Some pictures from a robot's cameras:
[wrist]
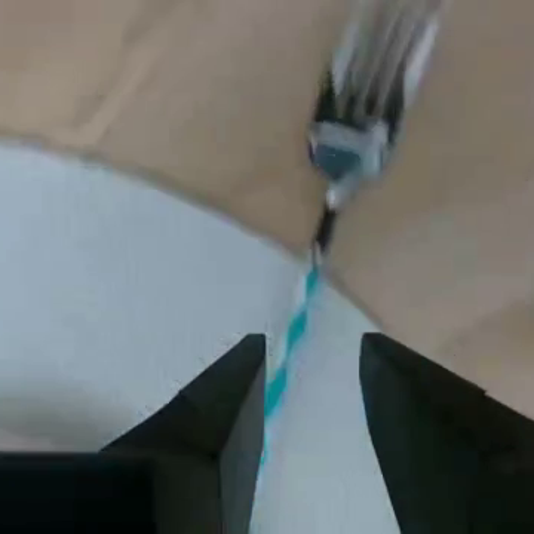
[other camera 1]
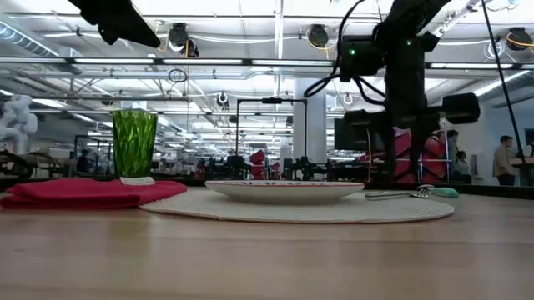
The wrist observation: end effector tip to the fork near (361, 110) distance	6.7 cm
